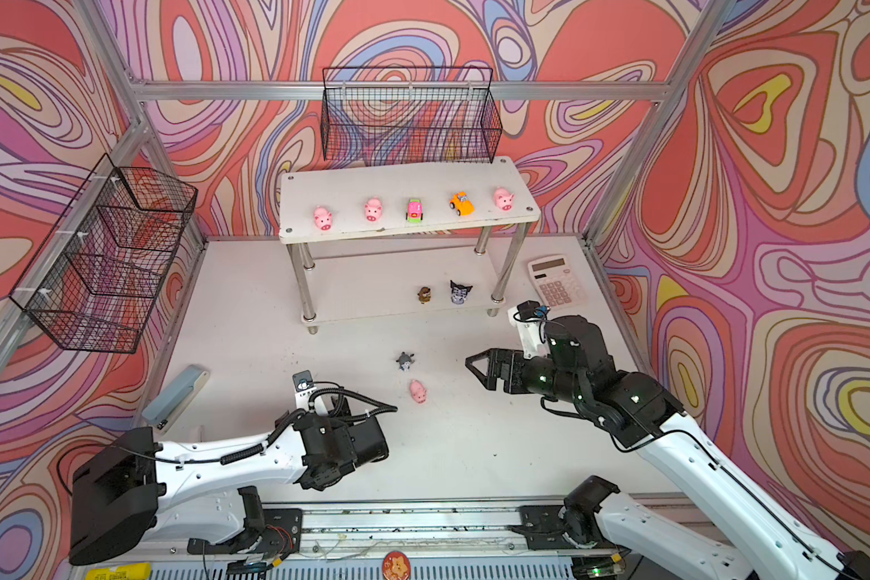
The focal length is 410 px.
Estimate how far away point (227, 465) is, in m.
0.473
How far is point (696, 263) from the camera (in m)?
0.855
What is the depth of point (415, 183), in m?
0.851
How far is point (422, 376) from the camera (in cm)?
94.8
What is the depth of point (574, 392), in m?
0.549
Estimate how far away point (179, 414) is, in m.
0.887
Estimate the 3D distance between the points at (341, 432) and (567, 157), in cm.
89.6
